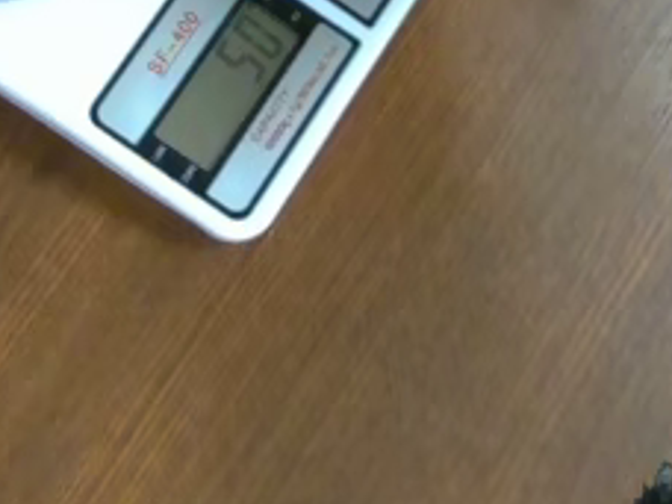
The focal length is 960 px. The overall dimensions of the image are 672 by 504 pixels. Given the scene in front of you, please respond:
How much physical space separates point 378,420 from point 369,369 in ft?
0.05

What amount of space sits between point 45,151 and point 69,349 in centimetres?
6.2

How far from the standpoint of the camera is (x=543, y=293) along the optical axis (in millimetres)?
309

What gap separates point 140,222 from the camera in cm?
29.1

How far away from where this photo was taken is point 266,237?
11.69 inches

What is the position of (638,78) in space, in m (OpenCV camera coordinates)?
(0.097, -0.057, 0.326)

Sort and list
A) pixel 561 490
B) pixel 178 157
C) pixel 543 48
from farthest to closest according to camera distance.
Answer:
pixel 543 48 → pixel 561 490 → pixel 178 157

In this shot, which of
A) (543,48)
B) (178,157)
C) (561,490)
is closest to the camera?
(178,157)

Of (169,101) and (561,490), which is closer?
(169,101)

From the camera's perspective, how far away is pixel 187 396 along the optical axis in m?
0.29

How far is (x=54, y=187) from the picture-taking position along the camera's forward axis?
288mm

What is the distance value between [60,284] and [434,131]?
0.13m

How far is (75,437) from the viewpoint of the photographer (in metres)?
0.28

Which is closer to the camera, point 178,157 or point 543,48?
point 178,157

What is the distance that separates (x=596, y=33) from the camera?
1.068 ft

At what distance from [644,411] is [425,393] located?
67 mm

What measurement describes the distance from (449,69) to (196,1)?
0.09 m

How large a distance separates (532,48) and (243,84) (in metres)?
0.10

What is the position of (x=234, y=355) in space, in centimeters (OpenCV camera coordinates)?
(-3.1, 3.1, 29.0)

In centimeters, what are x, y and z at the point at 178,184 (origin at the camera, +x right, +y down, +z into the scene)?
(-4.7, -2.0, 27.6)

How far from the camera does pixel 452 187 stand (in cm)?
30.9

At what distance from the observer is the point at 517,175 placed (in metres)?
0.31
